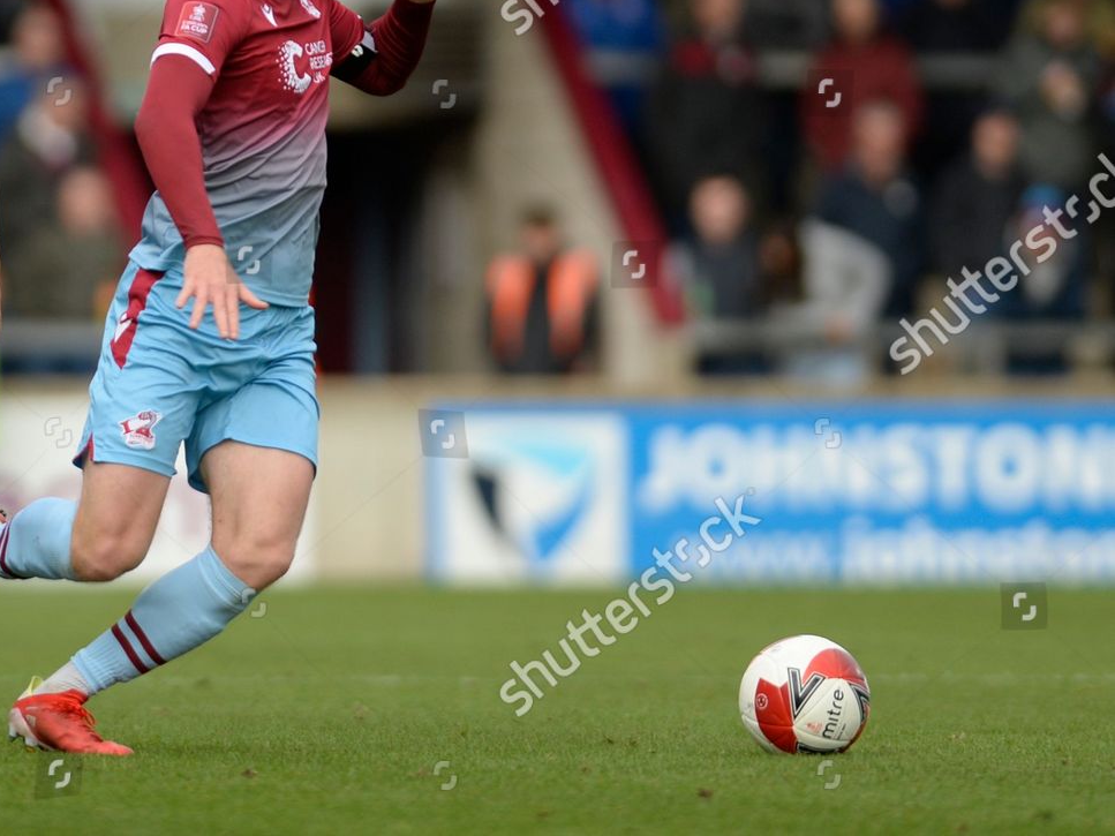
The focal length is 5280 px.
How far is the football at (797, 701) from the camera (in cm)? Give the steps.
Edge pixels: (739, 693), (870, 693)
Actual span ≈ 32.5 cm
Span in the image = 870 - 739 = 131 px
Depth = focal length × actual span / span in the image = 5280 × 32.5 / 131 = 1309.9 cm
